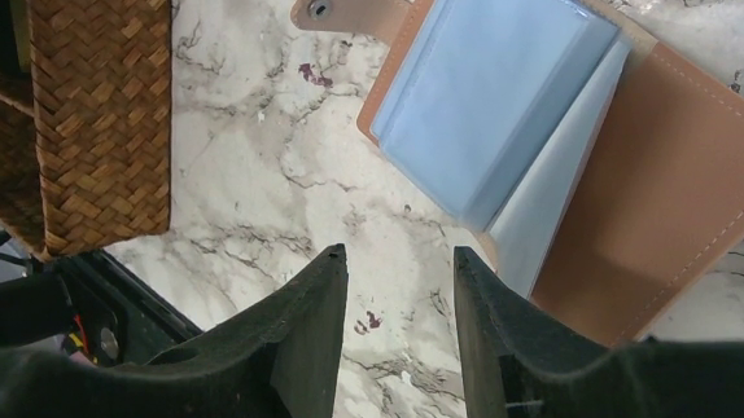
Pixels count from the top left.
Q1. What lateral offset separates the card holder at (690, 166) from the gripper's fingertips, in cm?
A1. Right 8.1 centimetres

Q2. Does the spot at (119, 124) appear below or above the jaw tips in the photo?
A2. Above

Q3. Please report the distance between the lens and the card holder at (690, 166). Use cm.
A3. 14.1 centimetres

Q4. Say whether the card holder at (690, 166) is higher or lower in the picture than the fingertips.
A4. Higher

